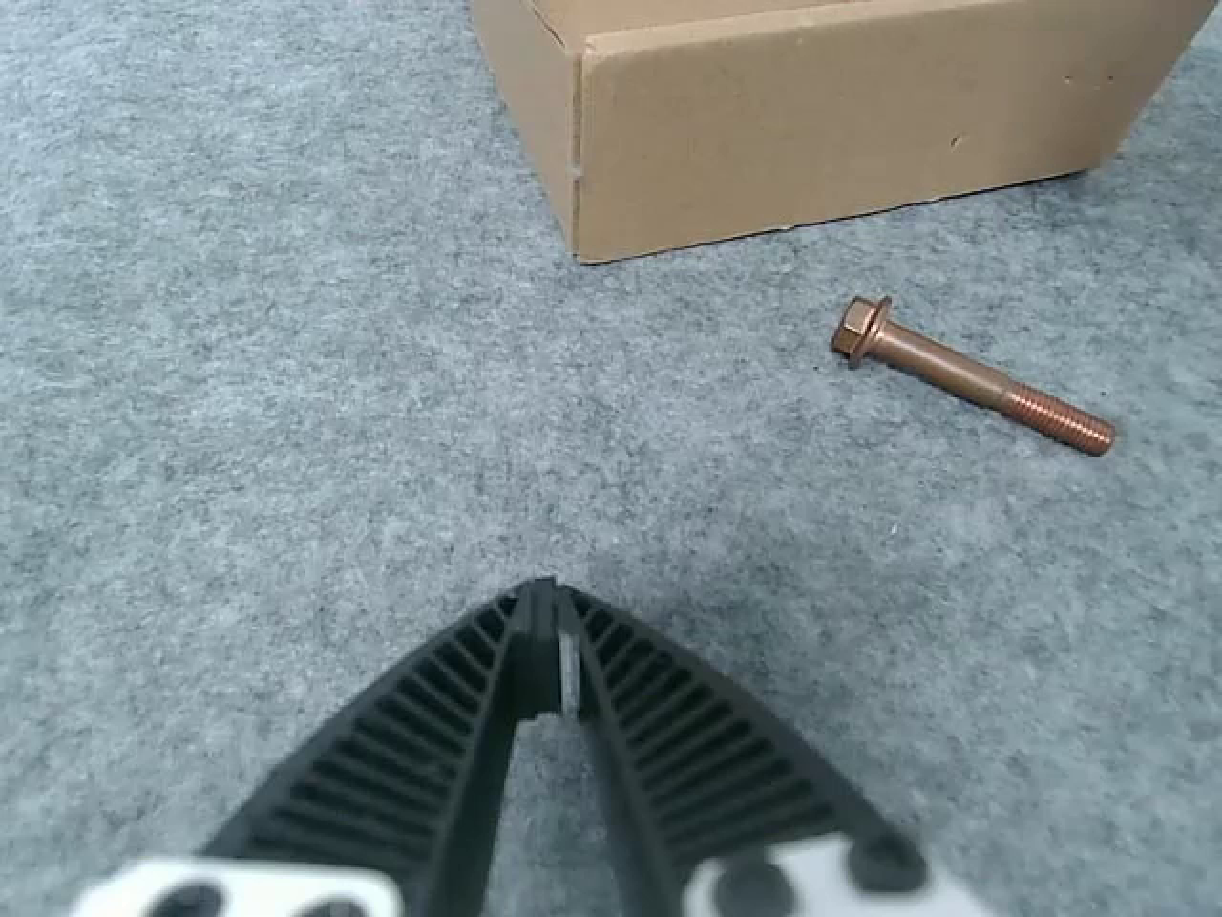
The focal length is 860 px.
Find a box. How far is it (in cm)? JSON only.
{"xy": [684, 123], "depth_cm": 22.2}
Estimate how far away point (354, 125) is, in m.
0.28
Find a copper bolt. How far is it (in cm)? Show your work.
Pixel: (867, 333)
Edge pixels: (843, 322), (1087, 412)
Apparent size = √((1087 − 843)² + (412 − 322)²) = 260 px
Real size ≈ 6.6 cm
Depth = focal length × real size ÷ apparent size = 860 × 6.6 ÷ 260 = 21.8 cm
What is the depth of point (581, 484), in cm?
21.2
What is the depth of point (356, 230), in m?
0.26
